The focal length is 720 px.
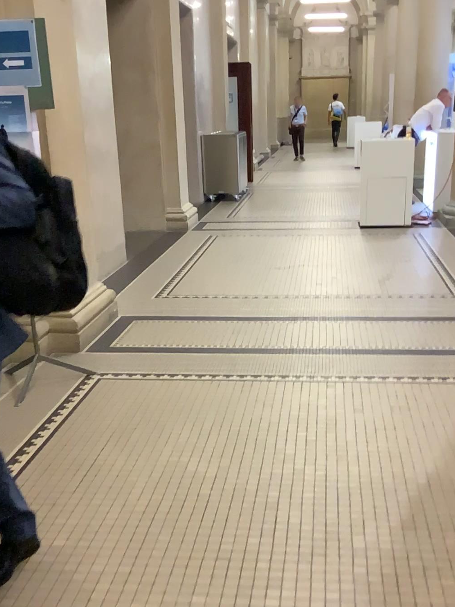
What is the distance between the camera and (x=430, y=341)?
4297mm

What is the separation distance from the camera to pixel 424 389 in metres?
3.67

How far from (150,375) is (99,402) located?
0.42 meters

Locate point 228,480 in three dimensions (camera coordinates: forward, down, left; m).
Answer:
(2.82, 0.70, 0.00)

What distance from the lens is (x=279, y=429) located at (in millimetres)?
3269

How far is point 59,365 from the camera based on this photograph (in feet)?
13.7

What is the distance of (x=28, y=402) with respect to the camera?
365 centimetres

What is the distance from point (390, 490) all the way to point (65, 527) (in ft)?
3.95

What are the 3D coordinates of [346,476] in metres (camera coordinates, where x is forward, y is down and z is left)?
(2.81, 0.69, -0.47)

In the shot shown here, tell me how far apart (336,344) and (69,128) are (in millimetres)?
2101

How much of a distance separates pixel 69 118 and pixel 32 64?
0.83 meters

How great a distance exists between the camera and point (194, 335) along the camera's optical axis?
180 inches

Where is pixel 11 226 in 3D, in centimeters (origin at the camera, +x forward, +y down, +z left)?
(189, -20, 55)

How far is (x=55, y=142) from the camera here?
173 inches

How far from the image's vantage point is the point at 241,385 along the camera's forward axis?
3823 millimetres

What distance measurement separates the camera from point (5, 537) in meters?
2.18
